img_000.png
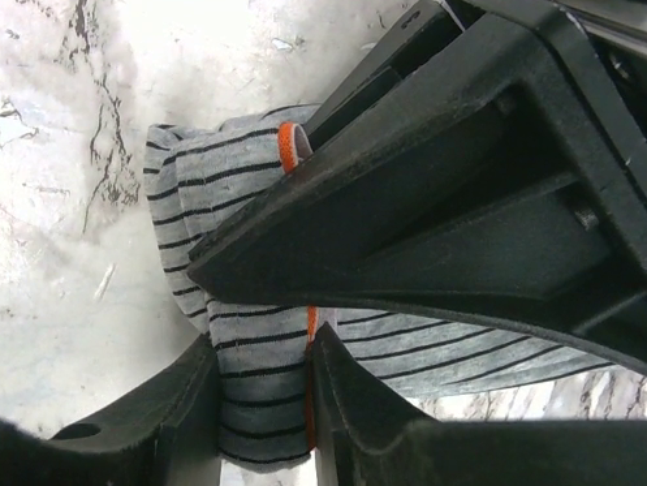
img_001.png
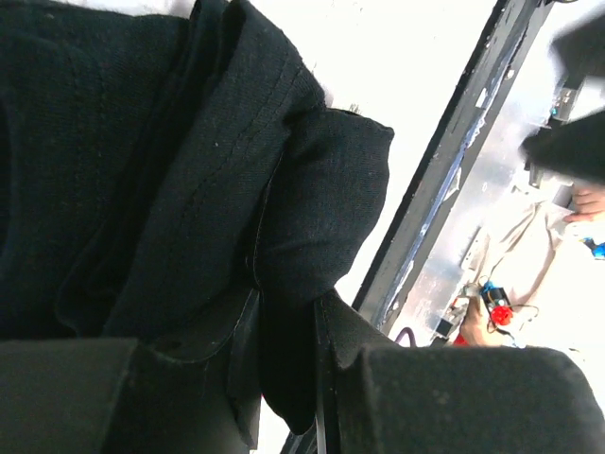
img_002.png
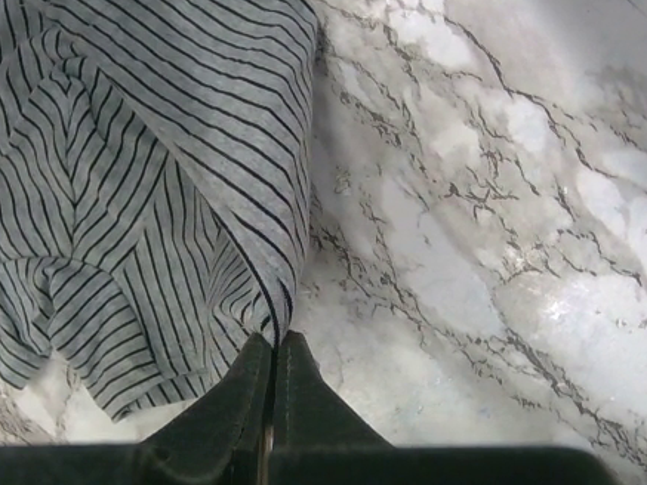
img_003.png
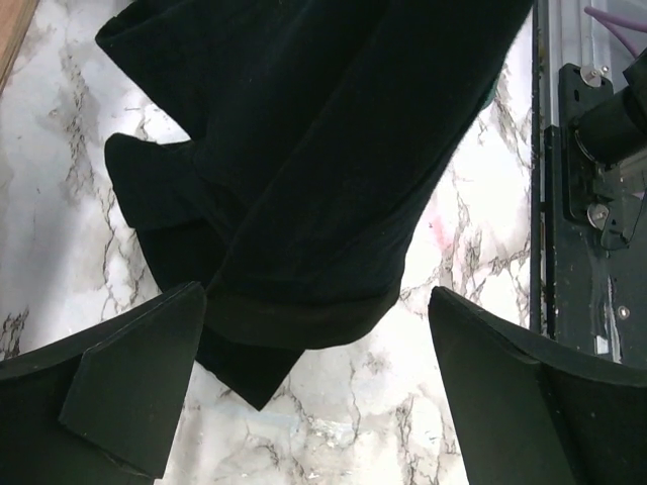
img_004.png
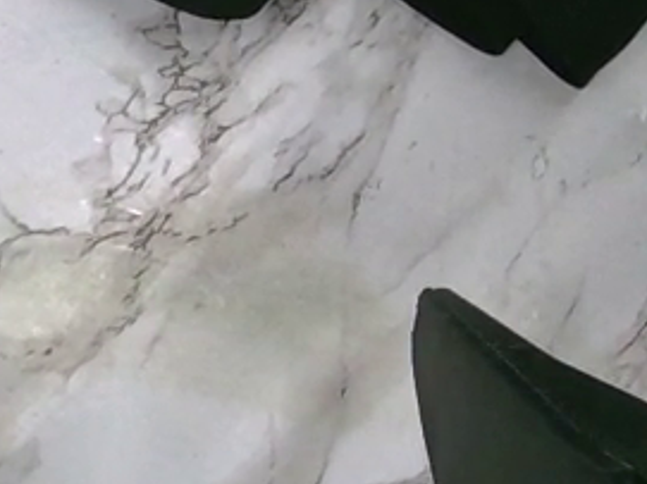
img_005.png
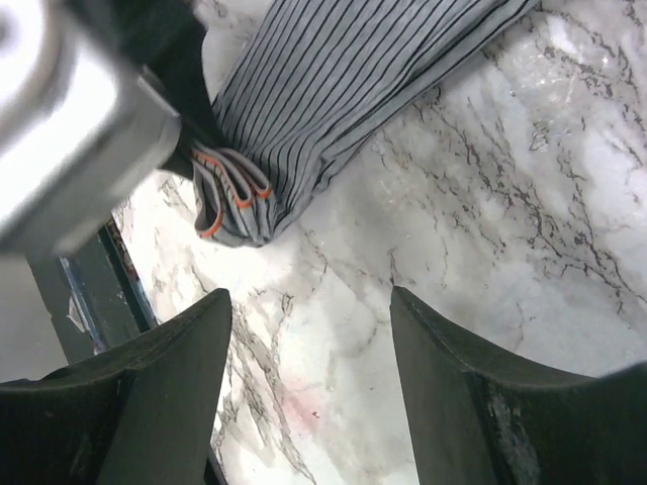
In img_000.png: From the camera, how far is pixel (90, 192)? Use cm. 12.9
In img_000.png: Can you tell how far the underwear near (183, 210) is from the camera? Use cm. 11.2
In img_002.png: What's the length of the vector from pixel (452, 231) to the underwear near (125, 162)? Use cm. 13.3
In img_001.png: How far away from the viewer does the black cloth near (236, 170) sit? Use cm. 9.4
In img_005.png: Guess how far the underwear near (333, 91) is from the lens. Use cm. 17.9
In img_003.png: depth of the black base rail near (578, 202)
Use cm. 39.6
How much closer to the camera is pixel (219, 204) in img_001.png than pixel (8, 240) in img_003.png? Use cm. 15.8
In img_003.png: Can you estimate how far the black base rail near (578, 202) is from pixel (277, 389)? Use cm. 34.4
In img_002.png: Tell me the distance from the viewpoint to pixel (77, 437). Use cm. 26.6
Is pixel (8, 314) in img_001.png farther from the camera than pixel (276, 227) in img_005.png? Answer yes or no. No
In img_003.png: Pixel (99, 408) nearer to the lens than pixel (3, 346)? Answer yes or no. Yes
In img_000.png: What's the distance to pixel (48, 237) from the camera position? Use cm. 12.9
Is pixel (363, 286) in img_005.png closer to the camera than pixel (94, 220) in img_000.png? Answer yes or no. No
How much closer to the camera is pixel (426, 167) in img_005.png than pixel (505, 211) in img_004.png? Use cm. 8.2
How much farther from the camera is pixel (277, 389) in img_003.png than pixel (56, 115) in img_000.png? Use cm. 15.2
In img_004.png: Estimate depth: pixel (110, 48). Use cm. 25.8
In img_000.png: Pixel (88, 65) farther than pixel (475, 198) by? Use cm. 2.6
